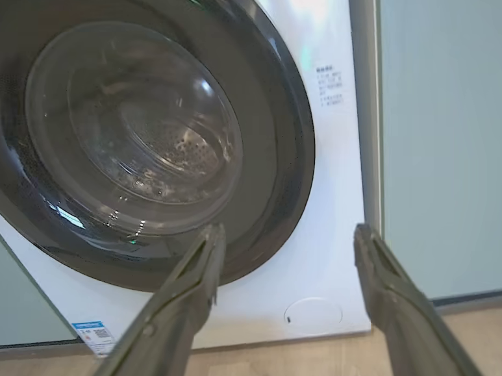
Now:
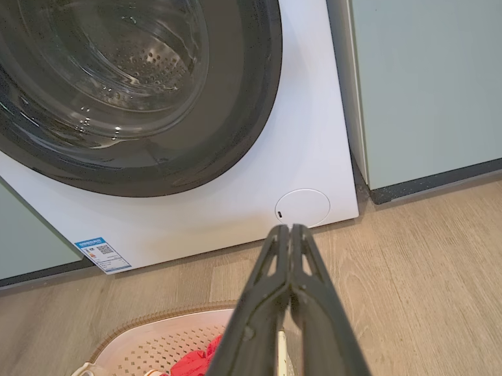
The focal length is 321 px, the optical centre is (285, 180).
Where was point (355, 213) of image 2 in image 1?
[367, 326]
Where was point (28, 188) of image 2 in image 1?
[38, 268]
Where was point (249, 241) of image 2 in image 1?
[252, 341]
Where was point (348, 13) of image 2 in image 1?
[379, 143]
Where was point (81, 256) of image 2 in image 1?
[75, 336]
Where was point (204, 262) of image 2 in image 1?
[202, 359]
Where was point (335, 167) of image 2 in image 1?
[352, 280]
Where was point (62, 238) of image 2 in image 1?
[61, 317]
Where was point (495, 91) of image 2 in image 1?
out of view
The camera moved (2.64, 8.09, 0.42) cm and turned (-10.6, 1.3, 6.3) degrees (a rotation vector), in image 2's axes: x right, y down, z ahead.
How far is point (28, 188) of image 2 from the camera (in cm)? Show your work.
In image 1: (38, 268)
Lens distortion: too large to triangulate
Depth by eye ≈ 56.4 cm
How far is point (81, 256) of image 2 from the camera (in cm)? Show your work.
In image 1: (75, 336)
Lens distortion: too large to triangulate
Depth by eye ≈ 71.1 cm
